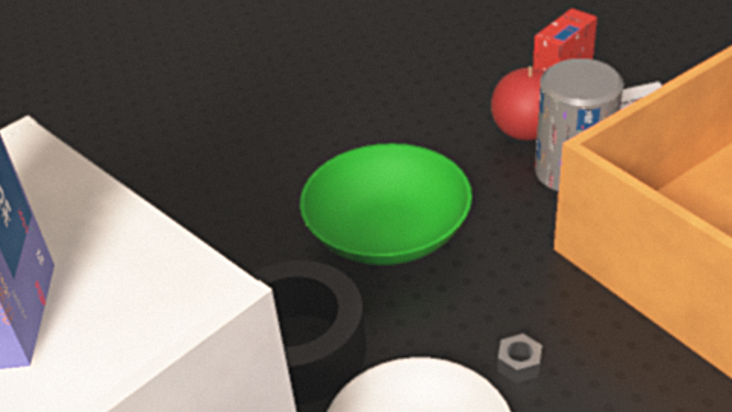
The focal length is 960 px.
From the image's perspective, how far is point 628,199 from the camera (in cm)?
74.5

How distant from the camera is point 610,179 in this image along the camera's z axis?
753 mm

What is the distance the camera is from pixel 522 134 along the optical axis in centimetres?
95.4

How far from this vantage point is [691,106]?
2.830 feet

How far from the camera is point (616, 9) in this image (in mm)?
1162
